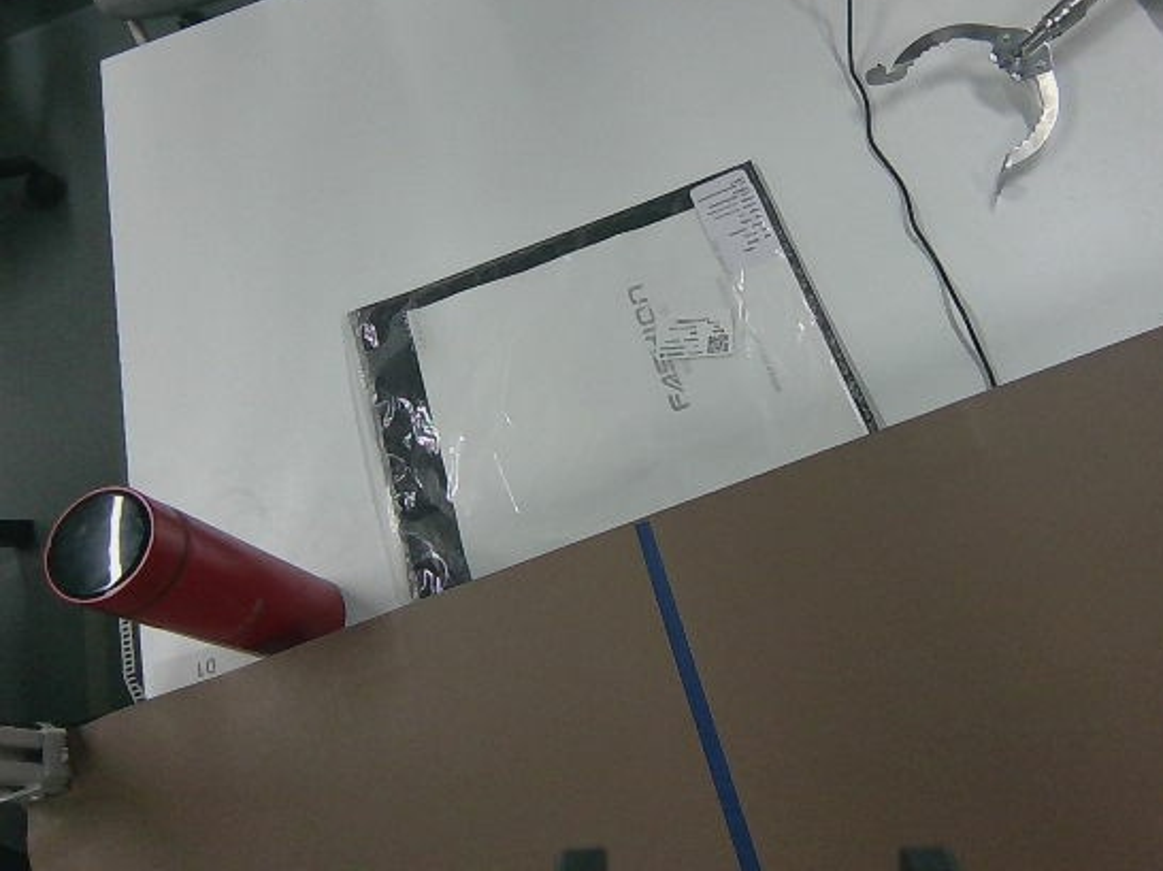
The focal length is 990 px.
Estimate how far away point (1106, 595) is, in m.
0.549
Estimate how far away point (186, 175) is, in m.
0.922
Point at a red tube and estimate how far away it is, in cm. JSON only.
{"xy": [124, 556], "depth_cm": 51.6}
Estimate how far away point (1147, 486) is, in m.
0.571
